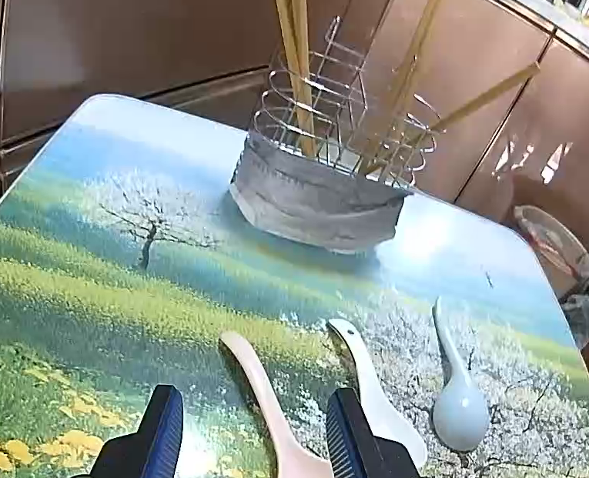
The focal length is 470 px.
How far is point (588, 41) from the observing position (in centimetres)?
98.9

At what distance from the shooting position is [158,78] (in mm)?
588

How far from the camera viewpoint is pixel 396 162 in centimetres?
36.8

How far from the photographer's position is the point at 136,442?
0.287 ft

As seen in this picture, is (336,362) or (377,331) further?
(377,331)

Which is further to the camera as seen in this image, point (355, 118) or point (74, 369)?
point (355, 118)

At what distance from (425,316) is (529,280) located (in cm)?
21.0

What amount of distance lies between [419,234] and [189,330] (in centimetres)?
29.0

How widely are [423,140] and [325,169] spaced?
0.275ft

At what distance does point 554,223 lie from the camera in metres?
1.202

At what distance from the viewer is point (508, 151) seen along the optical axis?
123.9cm

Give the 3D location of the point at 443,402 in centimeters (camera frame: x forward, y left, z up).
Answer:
(31.5, -10.9, -11.5)

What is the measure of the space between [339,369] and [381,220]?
13.2 centimetres

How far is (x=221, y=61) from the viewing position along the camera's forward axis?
69.5cm

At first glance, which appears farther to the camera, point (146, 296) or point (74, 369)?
point (146, 296)

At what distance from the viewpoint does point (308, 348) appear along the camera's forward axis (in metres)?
0.322

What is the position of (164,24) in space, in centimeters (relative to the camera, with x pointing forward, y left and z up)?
(52.7, 15.4, 26.7)
